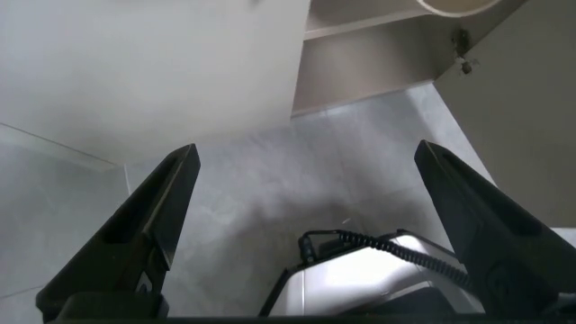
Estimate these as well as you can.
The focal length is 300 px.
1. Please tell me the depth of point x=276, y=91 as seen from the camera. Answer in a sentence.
In this image, the depth of point x=276, y=91 is roughly 484 millimetres.
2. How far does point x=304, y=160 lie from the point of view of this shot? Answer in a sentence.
The camera is separated from point x=304, y=160 by 743 millimetres.
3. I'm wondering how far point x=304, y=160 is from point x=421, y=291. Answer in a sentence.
Measured point to point, point x=421, y=291 and point x=304, y=160 are 381 millimetres apart.
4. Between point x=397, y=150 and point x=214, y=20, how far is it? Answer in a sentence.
A string stretched from point x=214, y=20 to point x=397, y=150 would measure 607 millimetres.
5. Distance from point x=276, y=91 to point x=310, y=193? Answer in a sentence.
As the crow flies, point x=310, y=193 to point x=276, y=91 is 321 millimetres.
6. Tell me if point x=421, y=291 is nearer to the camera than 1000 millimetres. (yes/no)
Yes
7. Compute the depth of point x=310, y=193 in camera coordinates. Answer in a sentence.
Along the camera's viewing axis, point x=310, y=193 is 730 millimetres out.
